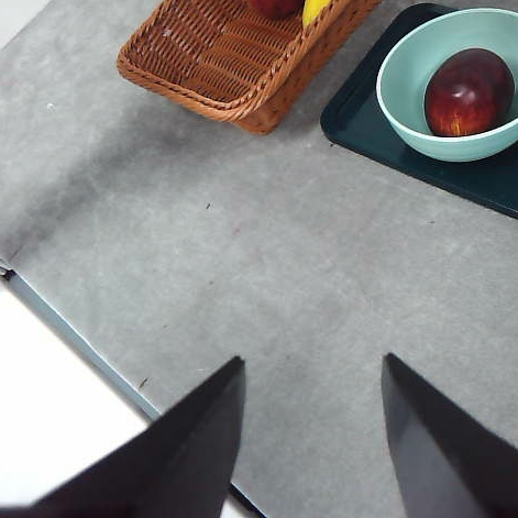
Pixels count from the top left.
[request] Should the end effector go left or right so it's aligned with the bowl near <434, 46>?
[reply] right
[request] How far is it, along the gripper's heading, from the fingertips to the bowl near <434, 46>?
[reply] 12.2 in
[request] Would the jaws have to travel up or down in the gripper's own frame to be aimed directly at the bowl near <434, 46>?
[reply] up
